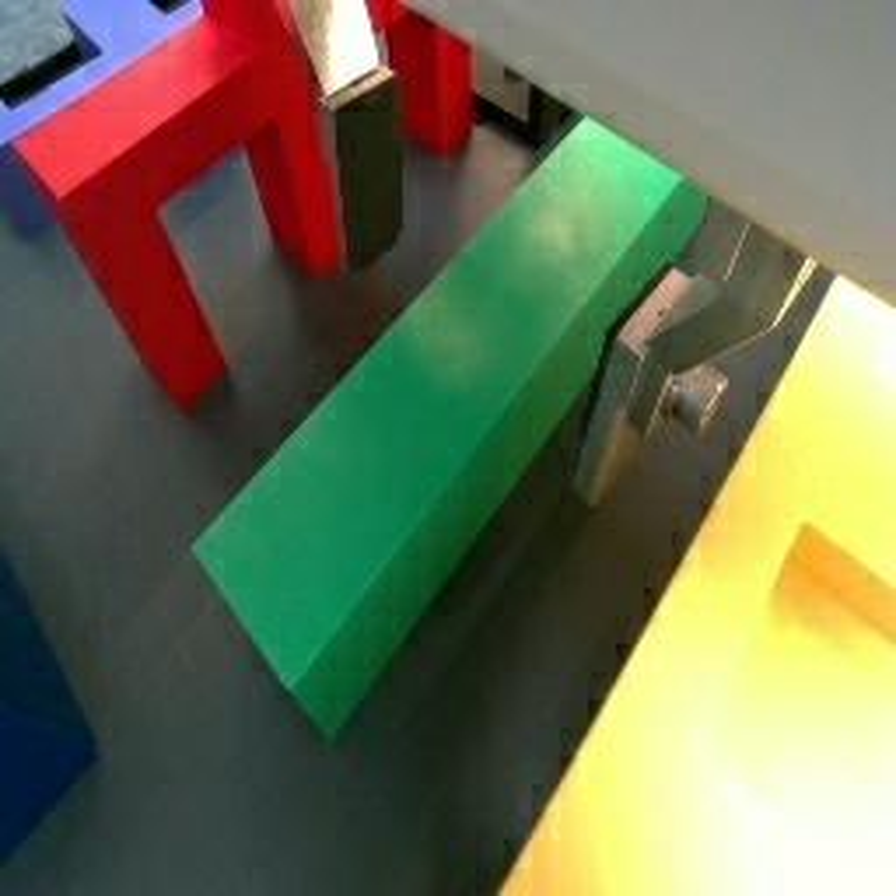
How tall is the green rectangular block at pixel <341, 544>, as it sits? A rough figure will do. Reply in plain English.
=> Its top is 37 mm up.
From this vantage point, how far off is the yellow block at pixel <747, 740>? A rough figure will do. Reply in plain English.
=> The camera is 92 mm from the yellow block at pixel <747, 740>.
